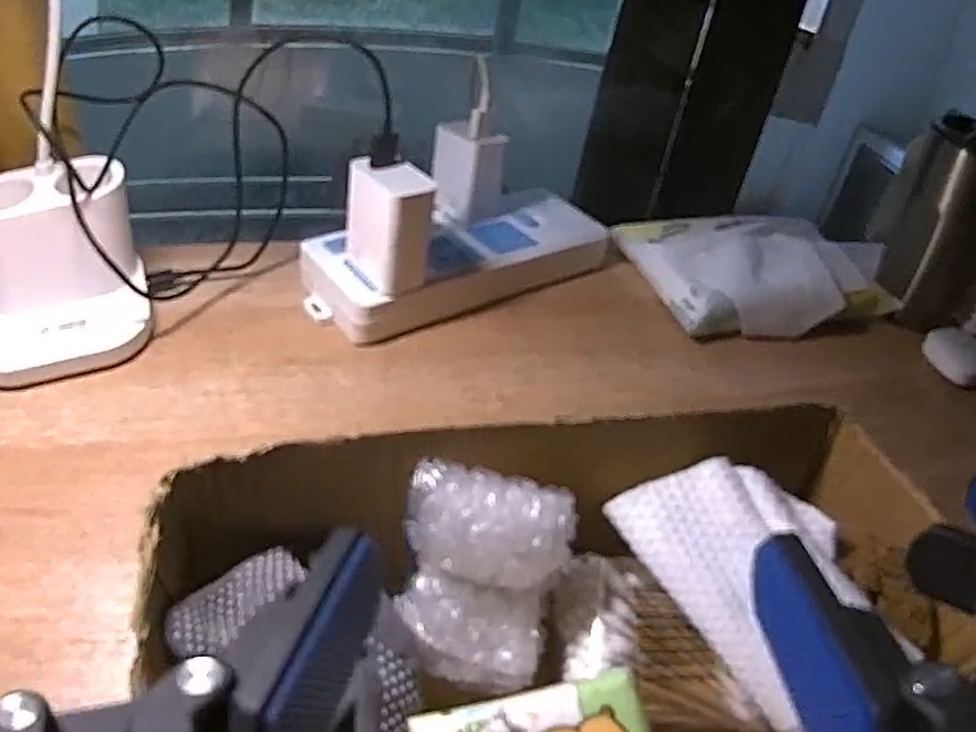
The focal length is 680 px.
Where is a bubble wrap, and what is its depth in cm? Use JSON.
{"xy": [476, 525], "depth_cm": 19.3}
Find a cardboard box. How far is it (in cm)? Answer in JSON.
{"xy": [224, 509], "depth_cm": 18.9}
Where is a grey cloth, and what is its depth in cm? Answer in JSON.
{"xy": [206, 619], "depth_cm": 16.0}
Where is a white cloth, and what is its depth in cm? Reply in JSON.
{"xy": [697, 525], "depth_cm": 21.9}
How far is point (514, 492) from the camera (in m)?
0.201
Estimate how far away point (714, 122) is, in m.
0.543
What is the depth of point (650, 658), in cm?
20.3
